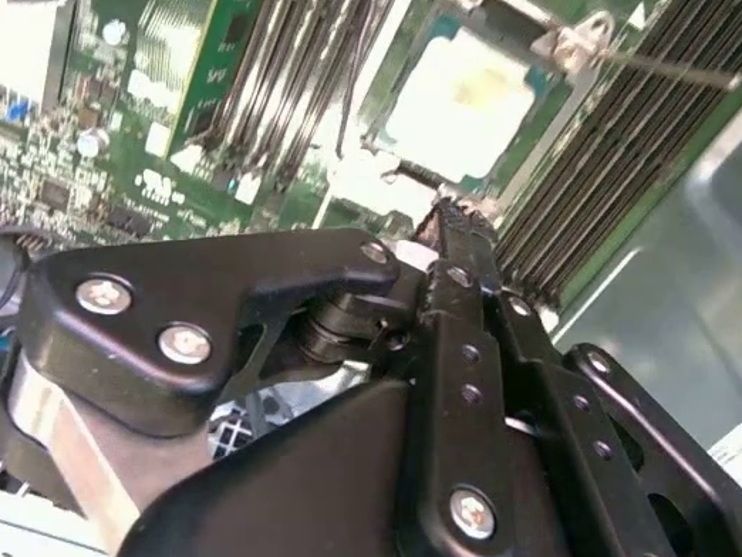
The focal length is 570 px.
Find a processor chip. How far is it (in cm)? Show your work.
Location: (465, 100)
Opposite edges: (427, 168), (494, 47)
Apparent size = sqrt((494 - 427)^2 + (168 - 47)^2) = 138 px
Actual size: about 4.9 cm
Distance = focal length * actual size / apparent size = 570 * 4.9 / 138 = 20.2 cm
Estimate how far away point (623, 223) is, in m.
0.23
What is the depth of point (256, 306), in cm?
8.8
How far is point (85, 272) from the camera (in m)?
0.07
